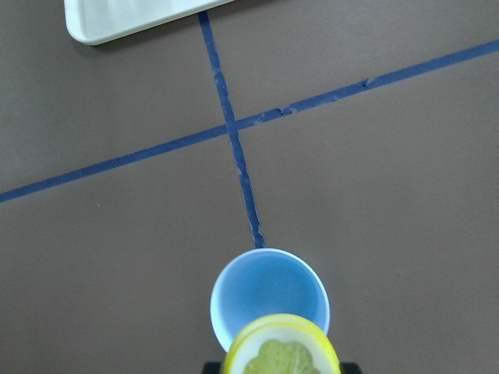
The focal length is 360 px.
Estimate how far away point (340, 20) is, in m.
0.34
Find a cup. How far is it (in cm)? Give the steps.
Pixel: (266, 282)
Edge pixels: (211, 305), (323, 286)
Apparent size = √((323 − 211)² + (305 − 286)²) = 114 px
Physical size ≈ 8.7 cm
Depth = focal length × physical size / apparent size = 360 × 8.7 / 114 = 27.5 cm
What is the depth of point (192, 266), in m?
0.33
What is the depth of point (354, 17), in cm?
33.9
